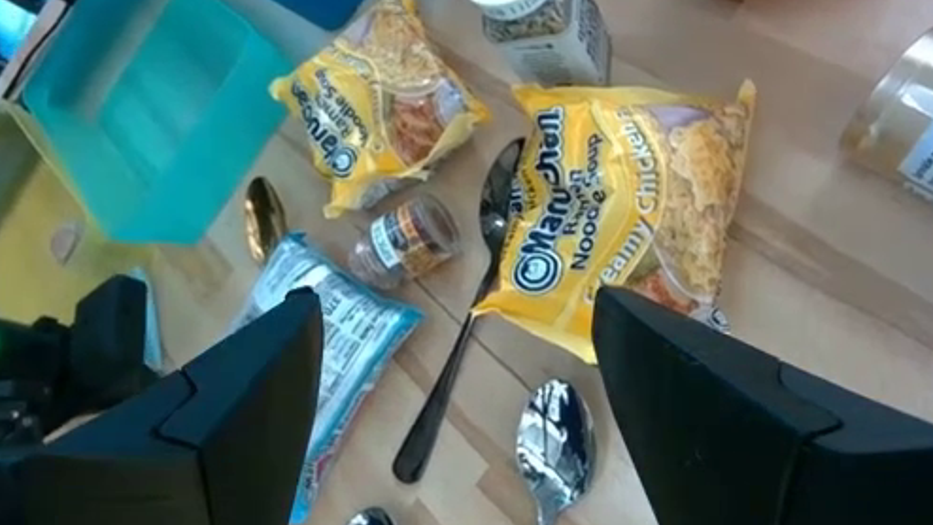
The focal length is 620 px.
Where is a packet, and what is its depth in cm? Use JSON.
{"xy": [633, 153], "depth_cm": 27.1}
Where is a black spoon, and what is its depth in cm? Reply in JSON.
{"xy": [414, 450], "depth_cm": 34.8}
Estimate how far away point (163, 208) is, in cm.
44.4
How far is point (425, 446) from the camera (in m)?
0.34
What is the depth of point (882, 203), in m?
0.27
